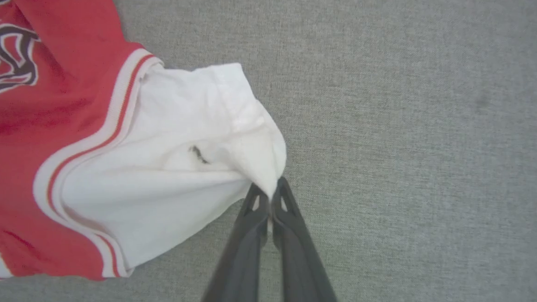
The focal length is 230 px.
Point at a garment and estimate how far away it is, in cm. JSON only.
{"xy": [116, 141], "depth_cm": 12.6}
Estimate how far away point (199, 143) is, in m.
0.12
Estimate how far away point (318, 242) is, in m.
0.13
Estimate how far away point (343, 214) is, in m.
0.13
